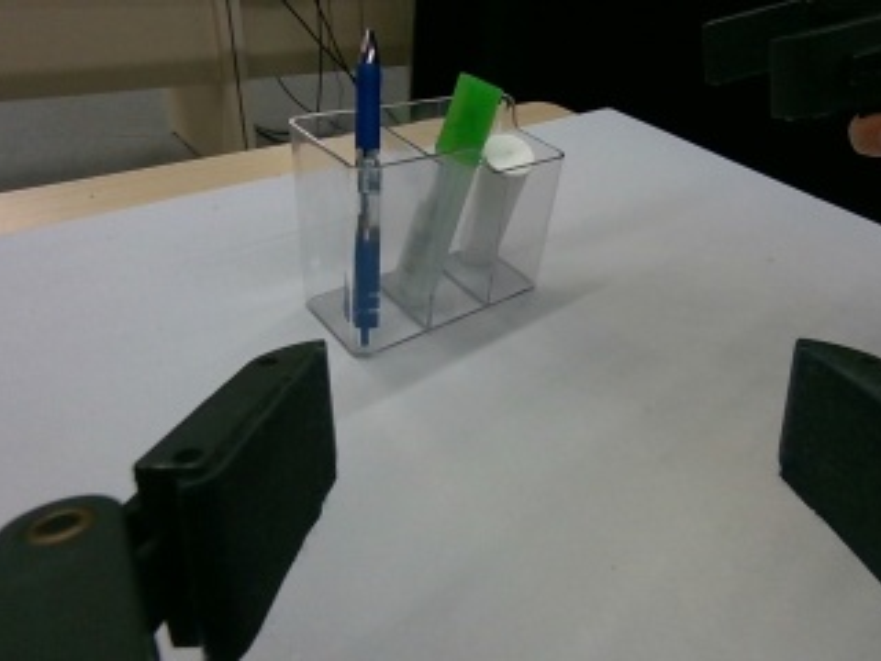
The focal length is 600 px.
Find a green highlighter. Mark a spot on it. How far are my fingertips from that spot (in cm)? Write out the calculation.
Where the fingertips would meet: at (566, 365), depth: about 11.2 cm
Green highlighter: at (477, 97), depth: about 28.4 cm
Forward = object depth - fingertip depth = 28.4 - 11.2 = 17.2 cm
Right of the fingertips: about -2.6 cm
Down from the fingertips: about -11.7 cm
Distance = sqrt(forward^2 + right^2 + down^2) = sqrt(17.2^2 + (-2.6)^2 + (-11.7)^2) = 21.0 cm
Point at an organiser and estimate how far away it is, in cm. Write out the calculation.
Pixel: (466, 213)
Opposite edges: (300, 239), (551, 207)
Size in pixels = sqrt((551 - 300)^2 + (239 - 207)^2) = 253 px
Actual size: about 13.1 cm
Depth = focal length * actual size / size in pixels = 600 * 13.1 / 253 = 31.1 cm
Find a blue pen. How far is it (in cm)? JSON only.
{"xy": [367, 128], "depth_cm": 27.4}
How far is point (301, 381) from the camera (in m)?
0.08
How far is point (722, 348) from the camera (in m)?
0.34
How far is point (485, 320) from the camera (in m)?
0.33
